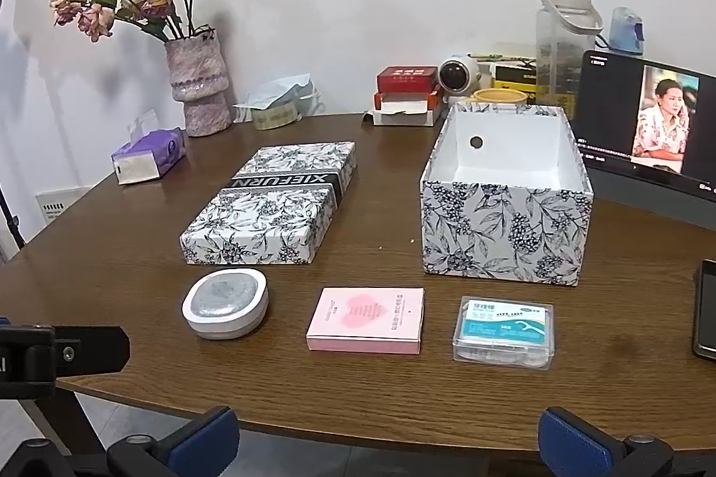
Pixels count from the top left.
Which item needs only a narrow doorway for the arm to carry it through, the pink card box at (366, 319) or the tablet?
A. the pink card box
B. the tablet

A. the pink card box

Which would be easier to squeeze onto a nearly full shelf, the tablet or the pink card box at (366, 319)?
A. the tablet
B. the pink card box

B. the pink card box

Would it be wrong to say the white round case at (225, 303) is in the left half of the picture?
A. no
B. yes

A. no

For someone behind the camera facing the same way, is the open floral box at (507, 202) on their left-hand side?
A. no
B. yes

A. no

